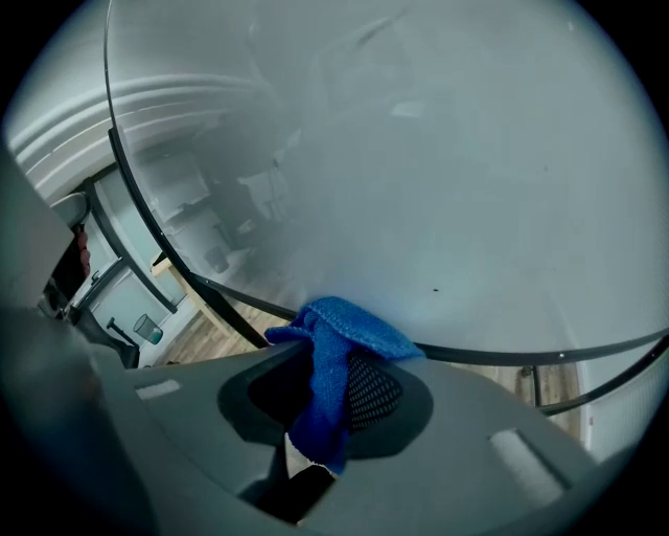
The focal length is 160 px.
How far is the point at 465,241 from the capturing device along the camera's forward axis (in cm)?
6.4

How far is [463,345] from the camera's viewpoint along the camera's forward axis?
0.320 feet

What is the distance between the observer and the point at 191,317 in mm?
1222

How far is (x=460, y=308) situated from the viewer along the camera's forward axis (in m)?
0.083

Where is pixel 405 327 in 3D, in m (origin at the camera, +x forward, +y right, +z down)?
(0.111, 0.054, 0.047)

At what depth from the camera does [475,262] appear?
0.219 feet

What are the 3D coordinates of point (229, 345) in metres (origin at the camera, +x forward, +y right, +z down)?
(0.986, -0.787, 0.601)

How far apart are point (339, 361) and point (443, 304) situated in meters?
0.076

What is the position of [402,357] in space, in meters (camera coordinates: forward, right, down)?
(0.078, 0.039, 0.052)

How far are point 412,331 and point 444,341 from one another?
0.096ft

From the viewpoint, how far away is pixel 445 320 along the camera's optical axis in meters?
0.092

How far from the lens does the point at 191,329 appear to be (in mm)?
1128

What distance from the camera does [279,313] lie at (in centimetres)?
16.7

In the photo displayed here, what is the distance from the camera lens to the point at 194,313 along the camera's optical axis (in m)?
1.256
